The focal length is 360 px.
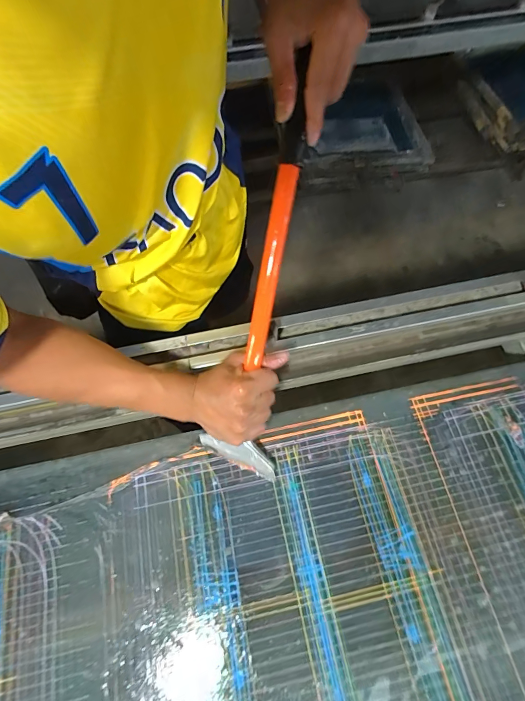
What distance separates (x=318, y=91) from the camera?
31.1cm

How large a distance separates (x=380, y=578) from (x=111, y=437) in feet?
3.513

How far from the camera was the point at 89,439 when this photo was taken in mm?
1219

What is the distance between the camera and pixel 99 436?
4.004 feet

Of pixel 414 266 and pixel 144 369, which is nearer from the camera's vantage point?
pixel 144 369

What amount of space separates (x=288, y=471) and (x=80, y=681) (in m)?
0.292

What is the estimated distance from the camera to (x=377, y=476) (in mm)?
434

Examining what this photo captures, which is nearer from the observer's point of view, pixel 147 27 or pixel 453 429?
pixel 147 27

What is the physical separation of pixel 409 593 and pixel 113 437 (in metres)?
1.086

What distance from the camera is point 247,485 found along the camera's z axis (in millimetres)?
432

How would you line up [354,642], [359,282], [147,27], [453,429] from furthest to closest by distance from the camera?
[359,282], [453,429], [354,642], [147,27]

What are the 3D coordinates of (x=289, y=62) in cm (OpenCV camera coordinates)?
(2.4, -24.9, 30.9)

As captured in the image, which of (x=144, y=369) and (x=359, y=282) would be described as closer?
(x=144, y=369)

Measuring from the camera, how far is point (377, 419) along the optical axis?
46.2 centimetres

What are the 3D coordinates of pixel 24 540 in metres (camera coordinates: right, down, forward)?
(-0.272, 0.217, 0.408)

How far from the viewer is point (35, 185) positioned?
0.701 ft

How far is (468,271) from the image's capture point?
1.583 metres

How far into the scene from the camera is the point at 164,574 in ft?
1.302

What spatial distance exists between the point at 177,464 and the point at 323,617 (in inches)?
9.04

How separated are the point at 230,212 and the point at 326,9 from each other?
290 millimetres

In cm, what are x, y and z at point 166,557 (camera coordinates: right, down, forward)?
(-10.8, 23.4, 40.3)

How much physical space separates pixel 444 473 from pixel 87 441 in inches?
44.65

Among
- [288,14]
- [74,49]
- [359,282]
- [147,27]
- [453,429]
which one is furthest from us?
[359,282]
